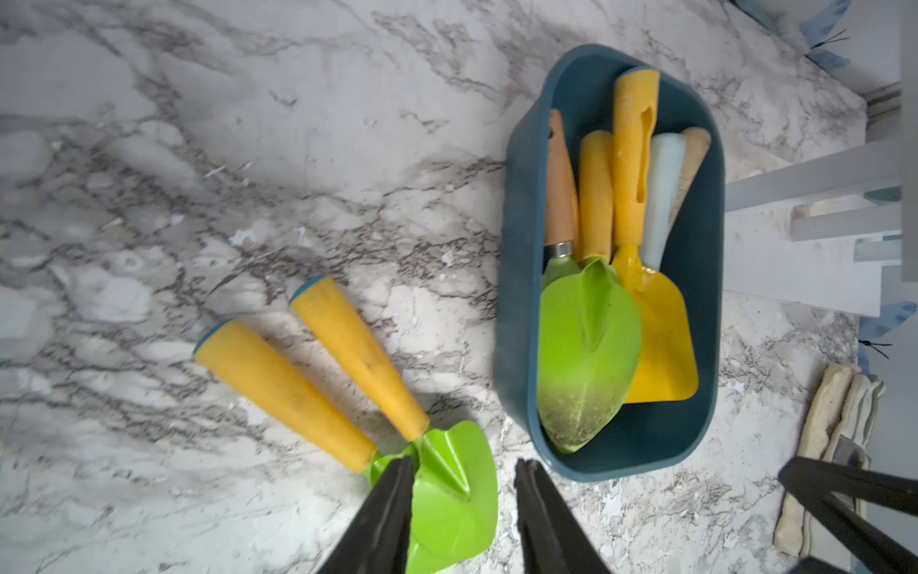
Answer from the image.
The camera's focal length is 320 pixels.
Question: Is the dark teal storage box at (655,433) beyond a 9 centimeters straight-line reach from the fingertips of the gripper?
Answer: Yes.

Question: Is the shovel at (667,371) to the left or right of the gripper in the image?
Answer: Right.

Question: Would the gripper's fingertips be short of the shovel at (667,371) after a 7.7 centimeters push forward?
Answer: Yes.

